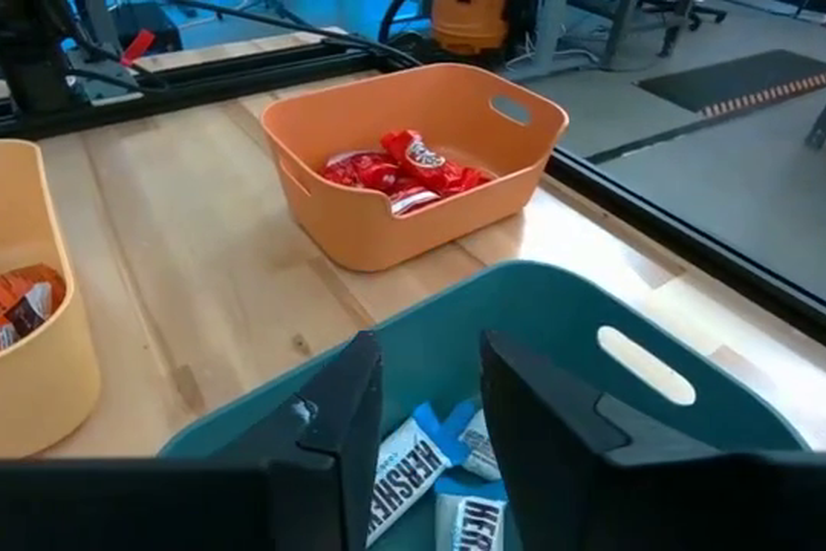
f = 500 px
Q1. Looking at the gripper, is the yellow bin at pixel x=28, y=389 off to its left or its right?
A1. Left

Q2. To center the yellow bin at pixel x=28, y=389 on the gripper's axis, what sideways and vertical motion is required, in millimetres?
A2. 165mm to the left, then 63mm down

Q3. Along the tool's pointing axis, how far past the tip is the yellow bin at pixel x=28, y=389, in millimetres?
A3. ~82mm

